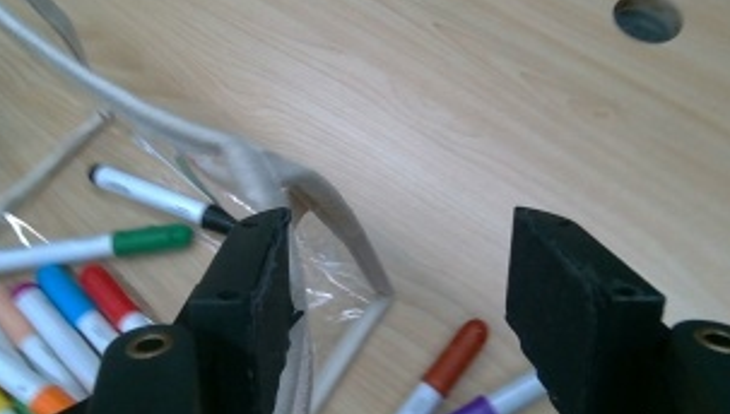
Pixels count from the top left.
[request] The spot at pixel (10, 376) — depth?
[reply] About 28 centimetres.
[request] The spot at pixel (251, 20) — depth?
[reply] About 40 centimetres.
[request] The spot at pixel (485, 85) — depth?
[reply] About 37 centimetres.
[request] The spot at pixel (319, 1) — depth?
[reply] About 41 centimetres.
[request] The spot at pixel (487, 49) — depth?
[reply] About 39 centimetres.
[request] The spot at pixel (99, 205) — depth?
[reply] About 34 centimetres.
